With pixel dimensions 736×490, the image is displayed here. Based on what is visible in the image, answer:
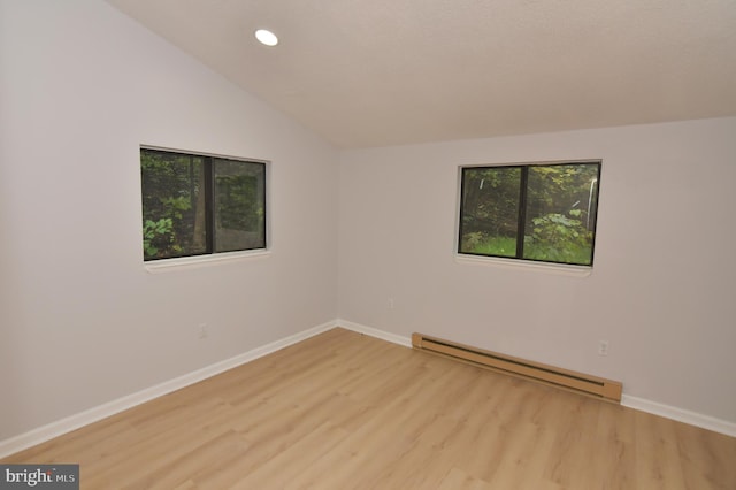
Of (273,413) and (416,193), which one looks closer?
(273,413)

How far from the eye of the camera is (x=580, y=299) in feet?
10.3

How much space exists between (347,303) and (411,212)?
1408 millimetres

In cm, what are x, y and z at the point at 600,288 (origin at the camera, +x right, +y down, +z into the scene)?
(186, 34, 303)

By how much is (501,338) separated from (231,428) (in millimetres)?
2403

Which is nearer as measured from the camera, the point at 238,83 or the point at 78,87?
the point at 78,87

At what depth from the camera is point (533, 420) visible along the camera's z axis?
273 cm

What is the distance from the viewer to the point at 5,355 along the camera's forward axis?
2191 millimetres

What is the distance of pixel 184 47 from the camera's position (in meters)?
2.82

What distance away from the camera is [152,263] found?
2867 millimetres

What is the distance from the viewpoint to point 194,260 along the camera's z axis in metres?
3.13

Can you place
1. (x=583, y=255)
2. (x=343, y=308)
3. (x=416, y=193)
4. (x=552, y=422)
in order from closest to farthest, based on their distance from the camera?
1. (x=552, y=422)
2. (x=583, y=255)
3. (x=416, y=193)
4. (x=343, y=308)

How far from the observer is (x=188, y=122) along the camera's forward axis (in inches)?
116

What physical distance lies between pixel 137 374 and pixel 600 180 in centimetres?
383

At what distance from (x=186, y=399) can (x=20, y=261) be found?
143cm

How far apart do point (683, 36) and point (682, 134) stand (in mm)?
1032

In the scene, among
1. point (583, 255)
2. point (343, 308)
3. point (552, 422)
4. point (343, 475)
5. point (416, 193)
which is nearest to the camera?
point (343, 475)

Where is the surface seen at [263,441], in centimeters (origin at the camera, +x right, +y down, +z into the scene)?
(-66, 125, 242)

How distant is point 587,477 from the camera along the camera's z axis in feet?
7.11

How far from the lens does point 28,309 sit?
2260 millimetres

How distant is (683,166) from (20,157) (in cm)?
426

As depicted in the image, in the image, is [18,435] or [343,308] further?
[343,308]

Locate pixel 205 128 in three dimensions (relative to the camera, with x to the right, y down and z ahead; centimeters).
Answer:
(-131, -94, 307)
